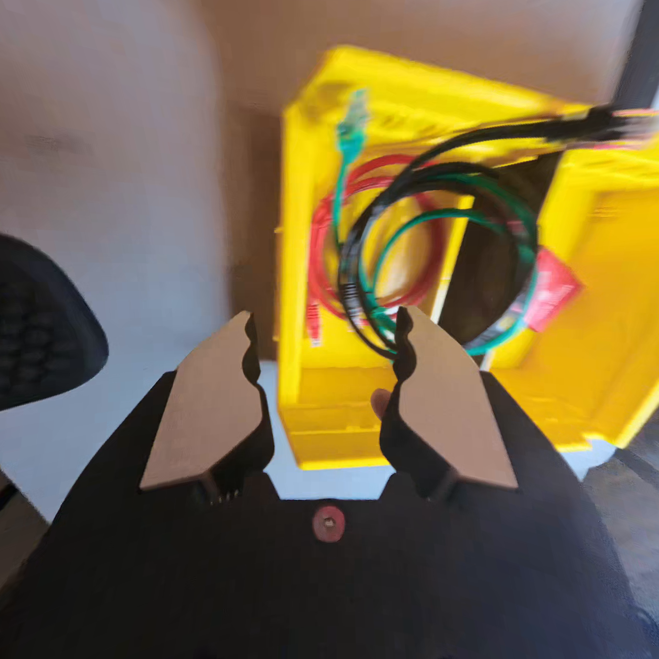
nearest pick (the spot at pixel column 13, row 563, the spot at pixel column 130, row 297) ... The spot at pixel column 130, row 297.
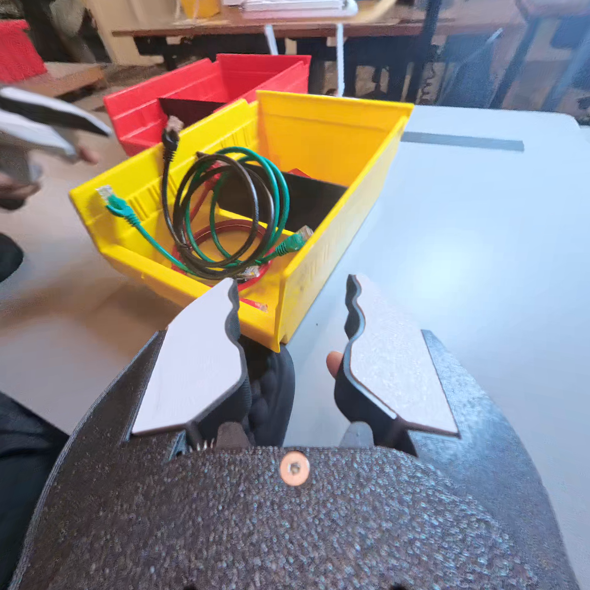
nearest pick (the spot at pixel column 396, row 13, the spot at pixel column 66, row 320) ... The spot at pixel column 66, row 320.
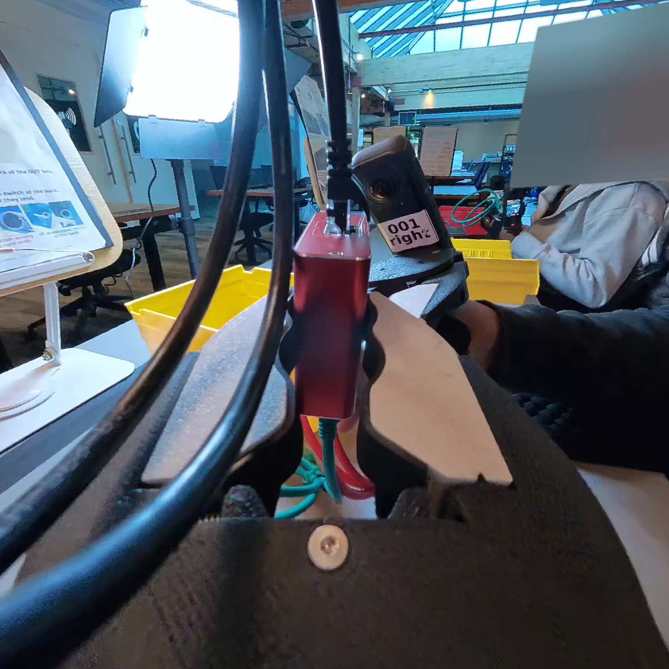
nearest pick (the spot at pixel column 141, row 423, the spot at pixel column 145, row 212) ... The spot at pixel column 141, row 423.
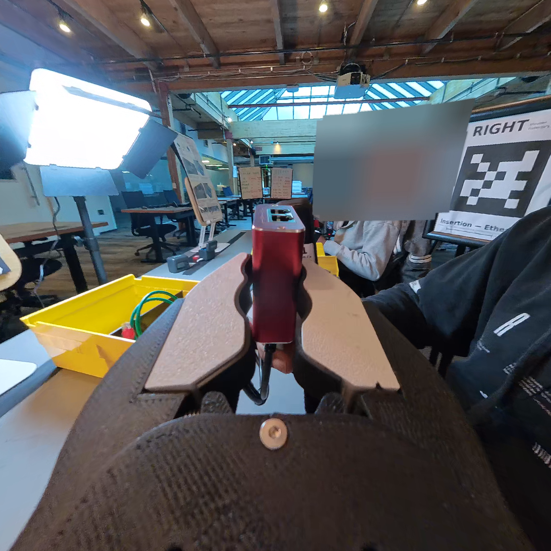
nearest pick (the spot at pixel column 13, row 168, the spot at pixel column 426, row 331) ... The spot at pixel column 426, row 331.
